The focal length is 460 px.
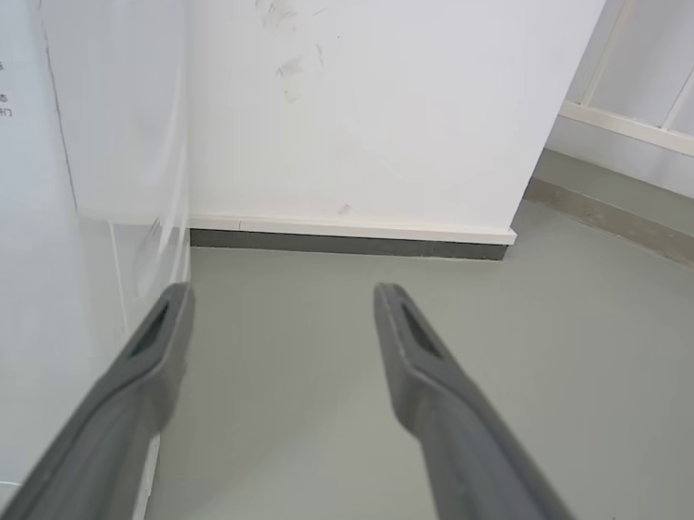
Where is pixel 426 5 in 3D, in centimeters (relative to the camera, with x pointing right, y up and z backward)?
(12.6, 41.3, -77.0)

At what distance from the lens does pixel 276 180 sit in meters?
0.898

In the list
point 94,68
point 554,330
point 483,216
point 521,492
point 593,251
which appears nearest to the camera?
point 521,492

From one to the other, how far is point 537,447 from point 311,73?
67.8cm

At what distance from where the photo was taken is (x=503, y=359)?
31.98 inches

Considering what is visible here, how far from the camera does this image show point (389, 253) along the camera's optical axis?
1019 mm

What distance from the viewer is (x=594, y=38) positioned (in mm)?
1303

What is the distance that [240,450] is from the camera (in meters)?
0.582

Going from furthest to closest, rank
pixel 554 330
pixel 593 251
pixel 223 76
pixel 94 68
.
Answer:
pixel 593 251 > pixel 554 330 > pixel 223 76 > pixel 94 68

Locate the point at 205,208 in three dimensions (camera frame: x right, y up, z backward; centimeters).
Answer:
(-28.8, 10.7, -90.6)

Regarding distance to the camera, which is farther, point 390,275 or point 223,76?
point 390,275

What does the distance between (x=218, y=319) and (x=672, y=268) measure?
104.3 centimetres

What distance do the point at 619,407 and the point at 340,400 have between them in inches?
17.23

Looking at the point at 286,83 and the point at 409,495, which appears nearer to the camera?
the point at 409,495

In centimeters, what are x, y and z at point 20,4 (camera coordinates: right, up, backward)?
(-13.5, 10.8, -17.1)

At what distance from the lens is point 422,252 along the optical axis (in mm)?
1031

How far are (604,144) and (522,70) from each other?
0.720 meters

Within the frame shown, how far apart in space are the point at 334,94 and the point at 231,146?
8.22 inches

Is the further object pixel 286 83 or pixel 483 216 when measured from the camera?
pixel 483 216

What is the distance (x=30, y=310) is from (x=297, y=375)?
485 millimetres

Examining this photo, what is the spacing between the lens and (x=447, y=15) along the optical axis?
2.571 ft

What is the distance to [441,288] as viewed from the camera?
37.63 inches

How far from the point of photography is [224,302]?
0.817 m
